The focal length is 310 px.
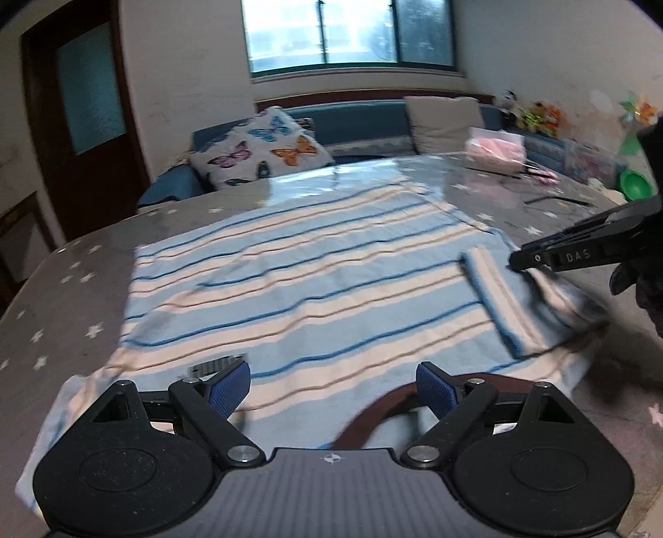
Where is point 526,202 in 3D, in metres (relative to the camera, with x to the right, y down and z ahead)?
(0.309, -0.140, 0.407)

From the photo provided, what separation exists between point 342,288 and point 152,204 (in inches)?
44.78

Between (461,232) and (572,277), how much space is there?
140 millimetres

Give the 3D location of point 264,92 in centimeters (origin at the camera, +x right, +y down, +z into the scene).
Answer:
(-54.3, -156.0, 202.5)

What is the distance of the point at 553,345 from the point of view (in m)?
0.18

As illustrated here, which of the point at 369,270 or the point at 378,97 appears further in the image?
the point at 378,97

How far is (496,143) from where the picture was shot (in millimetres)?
505

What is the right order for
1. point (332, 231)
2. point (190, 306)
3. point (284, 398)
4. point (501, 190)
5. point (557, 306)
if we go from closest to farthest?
point (284, 398) < point (557, 306) < point (190, 306) < point (332, 231) < point (501, 190)

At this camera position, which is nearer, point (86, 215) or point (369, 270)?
point (369, 270)

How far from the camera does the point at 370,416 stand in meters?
0.16

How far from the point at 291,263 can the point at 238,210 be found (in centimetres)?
20.5

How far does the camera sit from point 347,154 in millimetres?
1840

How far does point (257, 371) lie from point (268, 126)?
5.271 feet

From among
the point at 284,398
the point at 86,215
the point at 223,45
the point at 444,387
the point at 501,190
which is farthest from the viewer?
the point at 86,215

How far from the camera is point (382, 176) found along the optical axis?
52.6cm

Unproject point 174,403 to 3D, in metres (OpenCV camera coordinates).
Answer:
(-0.050, 0.036, 0.083)

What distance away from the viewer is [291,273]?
298 millimetres

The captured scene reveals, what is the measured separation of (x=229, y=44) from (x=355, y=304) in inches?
79.84

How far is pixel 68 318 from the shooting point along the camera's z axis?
27.6cm

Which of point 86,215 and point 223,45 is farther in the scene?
point 86,215

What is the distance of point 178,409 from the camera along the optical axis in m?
0.08

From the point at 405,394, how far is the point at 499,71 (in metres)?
2.95

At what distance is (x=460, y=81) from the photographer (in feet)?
7.66
